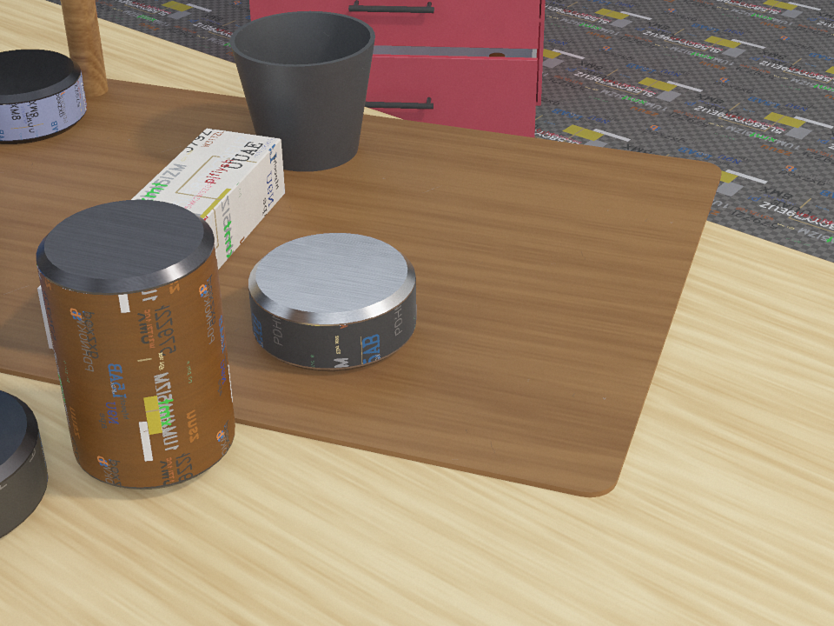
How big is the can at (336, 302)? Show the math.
True size ≈ 8.2 cm
Endpoints: (250, 302), (415, 302)
Size in pixels = 415 - 250 = 165 px
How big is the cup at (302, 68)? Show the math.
True size ≈ 10.8 cm
Endpoints: (302, 11), (302, 171)
Size in pixels = 171 - 11 = 160 px
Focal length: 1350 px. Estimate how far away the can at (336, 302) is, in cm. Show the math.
Distance = focal length * true size / size in pixels = 1350 * 8.2 / 165 = 67.1 cm
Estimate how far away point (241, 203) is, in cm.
76.8
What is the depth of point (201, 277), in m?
0.56
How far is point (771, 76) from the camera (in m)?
2.72
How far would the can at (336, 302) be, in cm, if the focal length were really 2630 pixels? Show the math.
Distance = focal length * true size / size in pixels = 2630 * 8.2 / 165 = 130.7 cm
